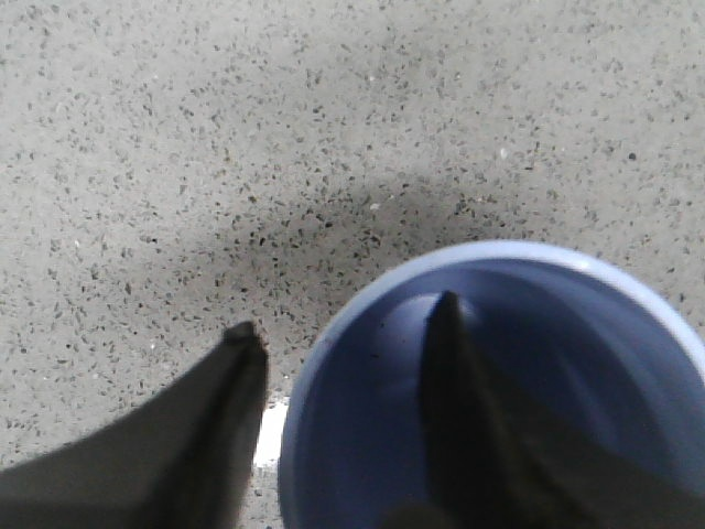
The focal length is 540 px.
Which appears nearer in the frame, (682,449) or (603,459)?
(603,459)

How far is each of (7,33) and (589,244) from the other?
0.770ft

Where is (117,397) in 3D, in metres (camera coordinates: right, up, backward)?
(-0.087, -0.058, -0.201)

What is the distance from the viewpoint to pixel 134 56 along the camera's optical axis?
0.682 ft

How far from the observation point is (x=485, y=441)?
0.086m

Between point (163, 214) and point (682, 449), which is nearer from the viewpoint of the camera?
point (682, 449)

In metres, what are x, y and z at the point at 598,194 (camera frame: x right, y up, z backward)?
(0.089, 0.016, -0.197)

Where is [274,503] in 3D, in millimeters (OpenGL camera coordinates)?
(-28, -95, -196)

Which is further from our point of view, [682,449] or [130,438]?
[682,449]

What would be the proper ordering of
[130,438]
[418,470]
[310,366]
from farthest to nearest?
[418,470], [310,366], [130,438]

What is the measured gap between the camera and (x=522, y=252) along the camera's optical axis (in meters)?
0.097

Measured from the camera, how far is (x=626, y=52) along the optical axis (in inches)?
7.84

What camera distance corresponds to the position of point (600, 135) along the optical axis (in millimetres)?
198

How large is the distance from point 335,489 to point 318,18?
162 mm

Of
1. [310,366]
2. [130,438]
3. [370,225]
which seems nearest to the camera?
[130,438]

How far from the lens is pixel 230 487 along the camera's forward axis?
95 mm

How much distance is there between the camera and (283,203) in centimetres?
20.2

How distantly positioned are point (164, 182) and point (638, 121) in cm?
17.6

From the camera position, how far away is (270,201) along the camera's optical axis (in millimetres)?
202

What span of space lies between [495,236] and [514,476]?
13.0 centimetres

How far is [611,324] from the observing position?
0.372ft

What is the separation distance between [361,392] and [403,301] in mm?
35

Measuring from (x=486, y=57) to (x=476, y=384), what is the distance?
14.5 cm
